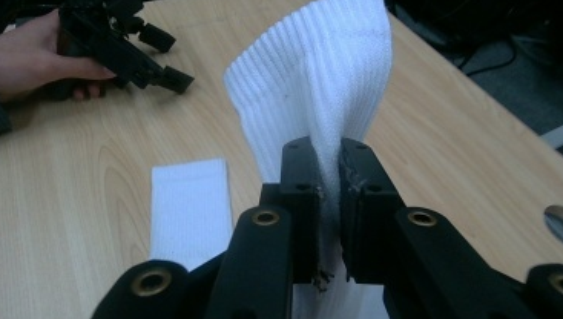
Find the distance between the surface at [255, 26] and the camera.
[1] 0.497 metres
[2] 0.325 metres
1
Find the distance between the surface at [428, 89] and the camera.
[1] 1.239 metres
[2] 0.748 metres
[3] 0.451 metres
3
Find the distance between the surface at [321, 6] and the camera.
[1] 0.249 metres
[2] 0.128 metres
2
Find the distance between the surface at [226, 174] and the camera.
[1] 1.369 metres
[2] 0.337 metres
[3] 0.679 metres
2
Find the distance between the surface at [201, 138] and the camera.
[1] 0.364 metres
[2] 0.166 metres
1
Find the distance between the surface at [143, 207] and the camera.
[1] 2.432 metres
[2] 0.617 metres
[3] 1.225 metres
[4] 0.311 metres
4
